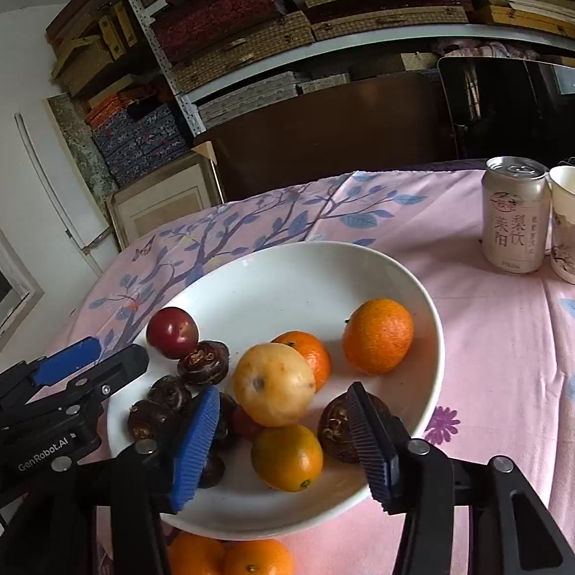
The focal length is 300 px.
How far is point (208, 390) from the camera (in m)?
0.111
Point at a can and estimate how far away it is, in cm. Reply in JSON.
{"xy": [516, 192], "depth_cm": 16.2}
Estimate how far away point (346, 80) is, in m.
0.804
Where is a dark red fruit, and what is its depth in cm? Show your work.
Position in the image: (172, 331)
Edges: (159, 351), (188, 313)
Span in the image = sqrt((188 - 159)^2 + (351 - 313)^2) = 48 px
Physical span ≈ 3.7 cm
Depth = focal length * physical span / span in the image = 300 * 3.7 / 48 = 23.1 cm
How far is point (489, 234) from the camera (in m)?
0.210
